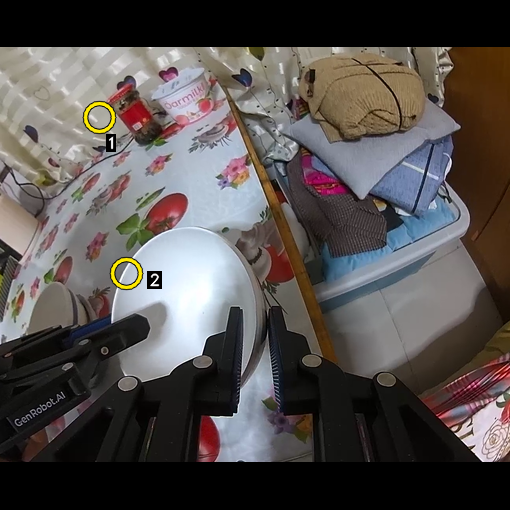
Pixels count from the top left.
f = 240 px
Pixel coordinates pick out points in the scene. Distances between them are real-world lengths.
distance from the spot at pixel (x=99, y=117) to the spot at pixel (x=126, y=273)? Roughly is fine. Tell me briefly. Approximately 56 cm.
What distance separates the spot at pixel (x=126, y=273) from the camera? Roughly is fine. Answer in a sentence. I'd estimate 16 cm.
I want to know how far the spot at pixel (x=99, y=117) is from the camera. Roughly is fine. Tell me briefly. Estimated at 46 cm.
